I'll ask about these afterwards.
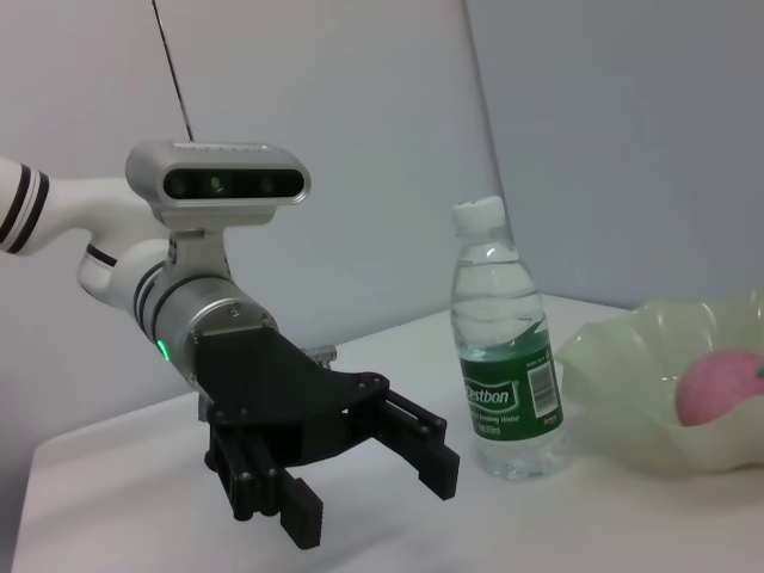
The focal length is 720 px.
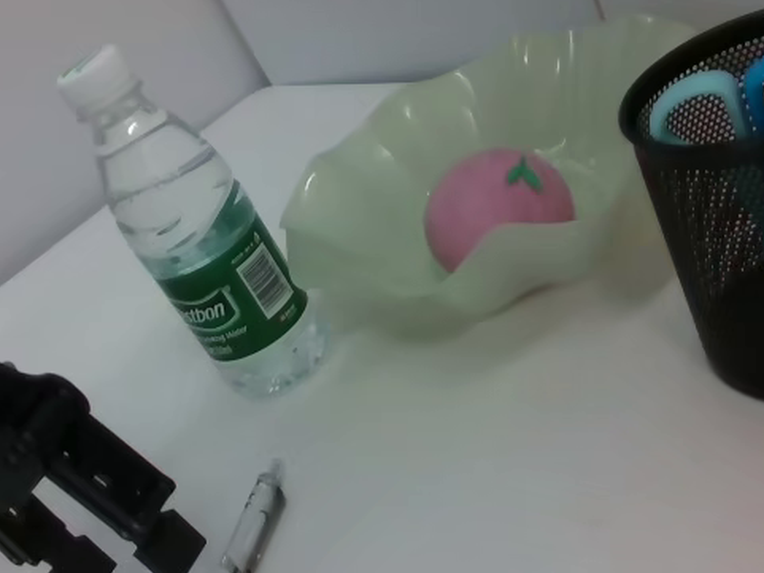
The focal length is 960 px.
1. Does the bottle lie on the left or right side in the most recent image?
left
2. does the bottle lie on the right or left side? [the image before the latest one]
right
